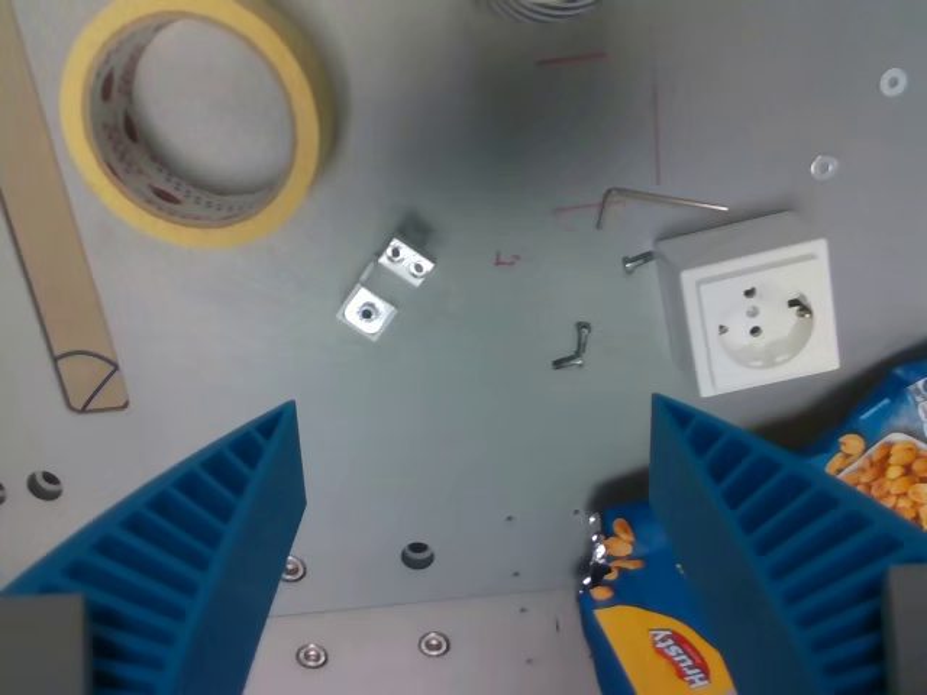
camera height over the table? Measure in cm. 40.0 centimeters
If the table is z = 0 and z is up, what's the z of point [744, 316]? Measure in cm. 3.7 centimeters
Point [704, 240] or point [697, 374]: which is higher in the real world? point [697, 374]
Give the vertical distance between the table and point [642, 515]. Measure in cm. 3.5 centimeters
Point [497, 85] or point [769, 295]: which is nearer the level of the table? point [497, 85]
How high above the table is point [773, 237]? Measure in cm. 2.8 centimeters
